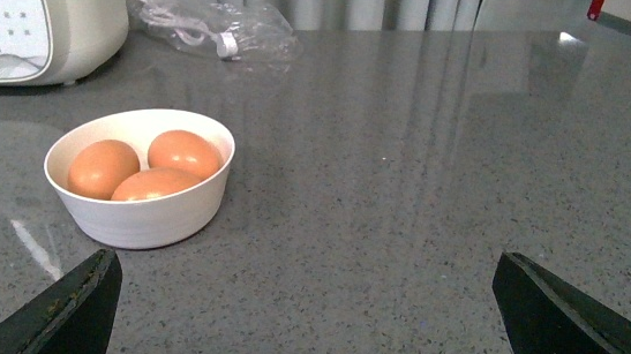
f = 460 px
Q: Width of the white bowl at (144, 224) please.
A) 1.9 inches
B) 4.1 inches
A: B) 4.1 inches
